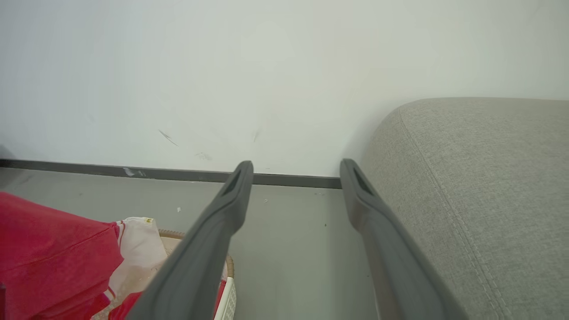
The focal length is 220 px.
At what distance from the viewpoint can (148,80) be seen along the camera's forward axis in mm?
486

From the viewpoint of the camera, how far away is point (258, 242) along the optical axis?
53.5cm

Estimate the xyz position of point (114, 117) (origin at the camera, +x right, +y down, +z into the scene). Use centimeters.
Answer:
(-43.7, -10.4, 57.0)

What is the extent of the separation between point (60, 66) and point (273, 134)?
513mm

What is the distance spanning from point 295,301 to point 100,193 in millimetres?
658

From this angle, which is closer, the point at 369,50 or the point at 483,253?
the point at 483,253

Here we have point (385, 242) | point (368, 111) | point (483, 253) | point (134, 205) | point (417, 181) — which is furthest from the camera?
point (134, 205)

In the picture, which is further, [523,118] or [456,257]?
[523,118]

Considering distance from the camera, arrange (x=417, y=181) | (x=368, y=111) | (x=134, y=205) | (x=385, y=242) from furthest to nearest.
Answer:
(x=134, y=205), (x=368, y=111), (x=417, y=181), (x=385, y=242)

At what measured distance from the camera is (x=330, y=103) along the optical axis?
465mm

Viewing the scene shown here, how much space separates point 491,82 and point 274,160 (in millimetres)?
472

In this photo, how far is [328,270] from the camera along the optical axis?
0.48 metres

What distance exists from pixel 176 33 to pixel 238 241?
0.46m

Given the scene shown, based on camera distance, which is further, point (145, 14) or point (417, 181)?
point (145, 14)

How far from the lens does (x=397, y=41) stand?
36.7 cm

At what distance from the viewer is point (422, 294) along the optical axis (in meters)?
0.05

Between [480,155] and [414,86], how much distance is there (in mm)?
229

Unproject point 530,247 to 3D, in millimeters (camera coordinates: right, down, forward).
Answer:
(185, 67, 156)

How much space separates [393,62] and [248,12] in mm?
266

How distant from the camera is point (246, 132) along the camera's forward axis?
1.801ft

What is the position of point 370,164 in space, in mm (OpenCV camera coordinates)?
(152, 11, 388)

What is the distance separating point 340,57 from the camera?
0.40 metres

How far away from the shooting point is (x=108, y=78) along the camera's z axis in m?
0.50
